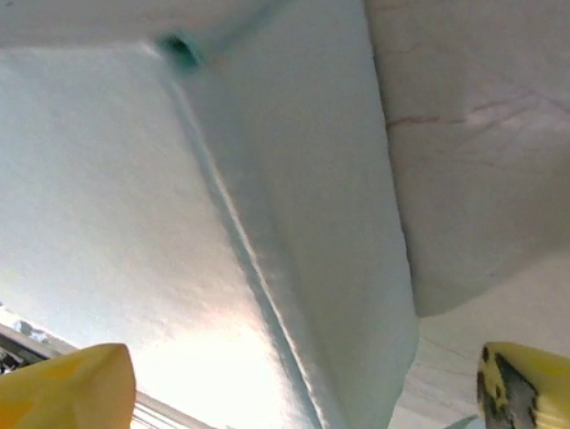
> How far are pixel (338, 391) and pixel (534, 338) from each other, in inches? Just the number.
2.1
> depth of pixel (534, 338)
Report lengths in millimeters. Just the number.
118
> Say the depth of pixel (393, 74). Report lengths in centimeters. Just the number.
8.8
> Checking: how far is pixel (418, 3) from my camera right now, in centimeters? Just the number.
7.7
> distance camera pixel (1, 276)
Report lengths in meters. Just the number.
0.163
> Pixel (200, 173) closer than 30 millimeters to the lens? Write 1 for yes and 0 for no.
0
